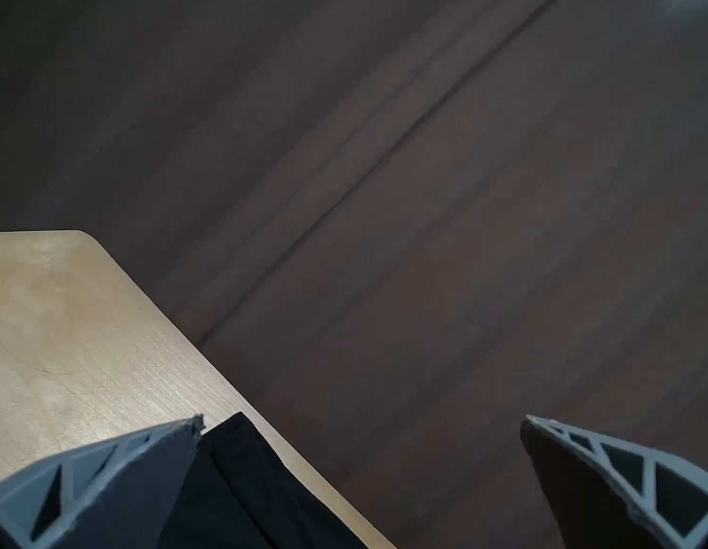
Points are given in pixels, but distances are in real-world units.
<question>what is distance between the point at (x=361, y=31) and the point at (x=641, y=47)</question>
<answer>60.9 centimeters</answer>
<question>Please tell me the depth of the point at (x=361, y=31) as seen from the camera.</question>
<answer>95.2 centimeters</answer>
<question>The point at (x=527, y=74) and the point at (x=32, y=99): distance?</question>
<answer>117.1 centimeters</answer>
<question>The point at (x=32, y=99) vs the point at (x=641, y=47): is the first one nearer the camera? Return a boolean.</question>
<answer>false</answer>
